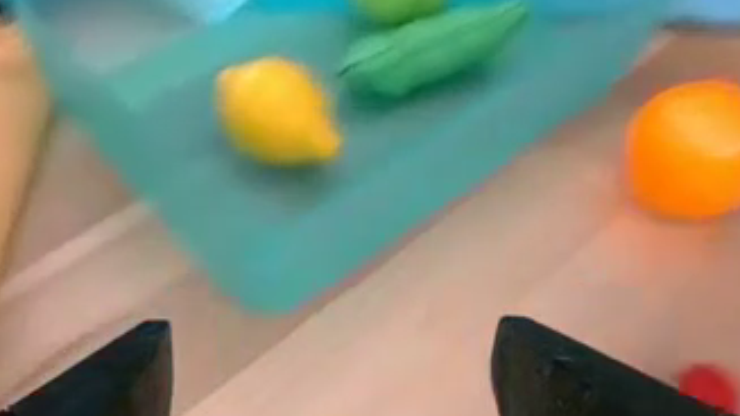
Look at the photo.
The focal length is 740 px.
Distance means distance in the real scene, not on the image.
**Can you estimate how far the spot at [539, 5] is from the spot at [320, 385]? Roughly is fine. Write numbers in words.**
Ten inches.

**How far back from the lens is the spot at [277, 41]? Roughly is fine. Write numbers in words.**
Fifteen inches.

**Hey, which is nearer the camera, the spot at [682, 66] or the spot at [98, 240]?**
The spot at [98, 240].

**If you stretched a string from the spot at [98, 240] straight to the spot at [682, 66], how long would it be? Roughly is fine. Write numbers in words.**
Twelve inches.

**At what distance from the camera does the spot at [419, 163] appear? Roughly is fine. Write numbers in words.**
Ten inches.

**What's the range from the camera to the spot at [539, 5]? Roughly is fine. Write numbers in words.**
Sixteen inches.

**What's the distance from my viewpoint to the spot at [320, 385]? Roughly is fine. Write numbers in words.**
Eleven inches.

